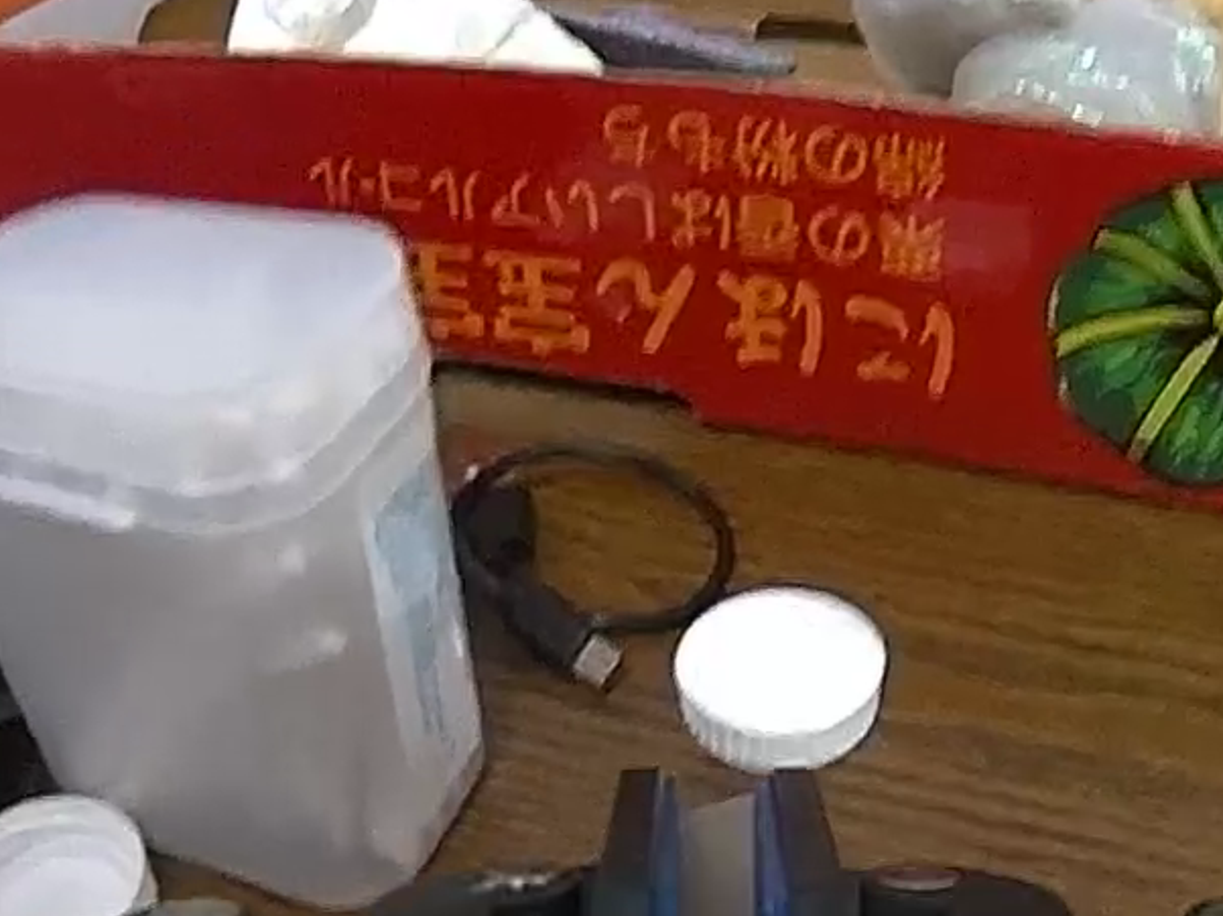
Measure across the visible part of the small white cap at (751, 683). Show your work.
Actual size ≈ 3.0 cm
Edge pixels: (677, 692), (885, 667)
Apparent size = √((885 − 677)² + (692 − 667)²) = 209 px
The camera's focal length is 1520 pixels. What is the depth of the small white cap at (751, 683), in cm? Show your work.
Distance = focal length × actual size / apparent size = 1520 × 3.0 / 209 = 21.8 cm
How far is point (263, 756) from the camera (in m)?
0.18
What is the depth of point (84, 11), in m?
0.35
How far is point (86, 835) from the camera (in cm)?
19.0
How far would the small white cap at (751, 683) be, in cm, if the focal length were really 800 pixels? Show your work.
Distance = focal length × actual size / apparent size = 800 × 3.0 / 209 = 11.5 cm
